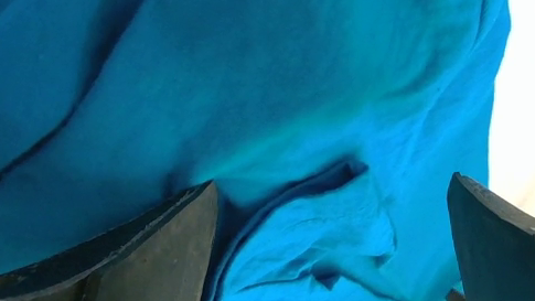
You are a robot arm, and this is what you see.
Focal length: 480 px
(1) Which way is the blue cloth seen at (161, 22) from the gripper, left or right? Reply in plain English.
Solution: To bring the tool in line with the blue cloth seen at (161, 22), nudge it left.
